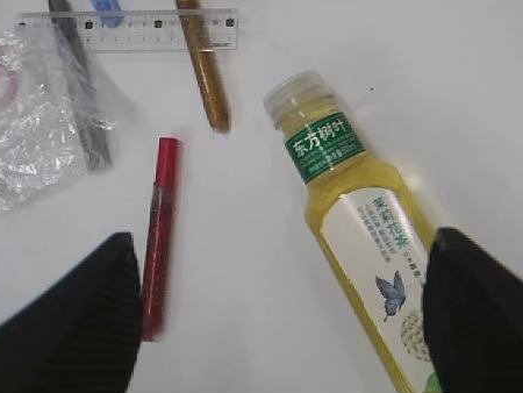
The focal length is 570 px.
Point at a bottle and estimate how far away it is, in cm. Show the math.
Location: (373, 233)
Opposite edges: (334, 271), (426, 222)
Size in pixels = √((426 - 334)² + (271 - 222)²) = 104 px
Physical size ≈ 5.5 cm
Depth = focal length · physical size / size in pixels = 570 · 5.5 / 104 = 30.1 cm
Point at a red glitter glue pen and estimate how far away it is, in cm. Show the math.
Location: (162, 206)
Opposite edges: (149, 341), (169, 138)
Size in pixels = √((169 - 149)² + (341 - 138)²) = 204 px
Physical size ≈ 13.0 cm
Depth = focal length · physical size / size in pixels = 570 · 13.0 / 204 = 36.3 cm
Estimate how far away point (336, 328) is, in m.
0.353
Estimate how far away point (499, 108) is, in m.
0.355
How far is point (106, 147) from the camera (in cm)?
39.7
